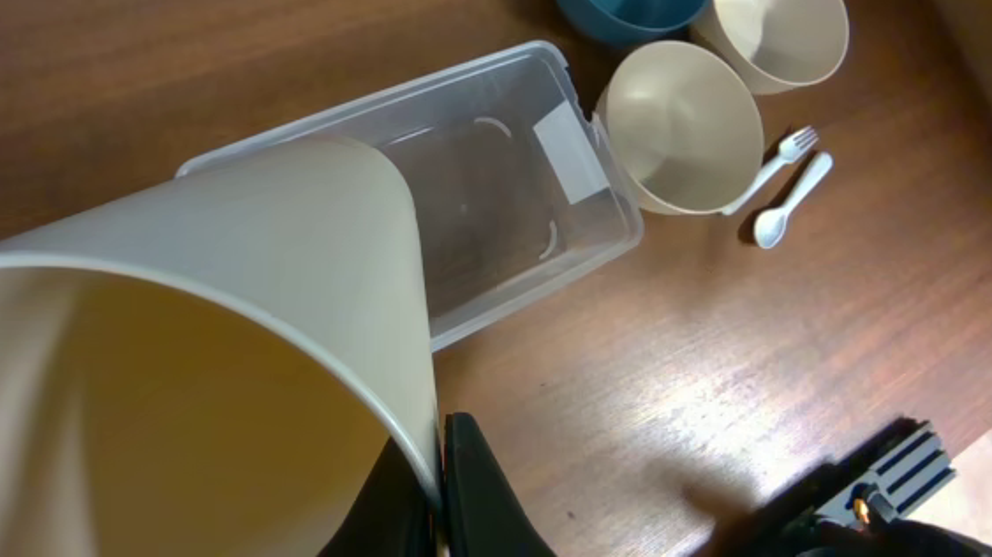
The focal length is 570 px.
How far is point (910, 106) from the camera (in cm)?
69.1
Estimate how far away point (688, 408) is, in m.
0.543
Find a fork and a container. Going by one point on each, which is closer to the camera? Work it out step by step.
Fork: at (802, 140), depth ≈ 63.3 cm
Container: at (529, 215), depth ≈ 53.8 cm
Depths: 53.8 < 63.3
Closer: container
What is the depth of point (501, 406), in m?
0.499
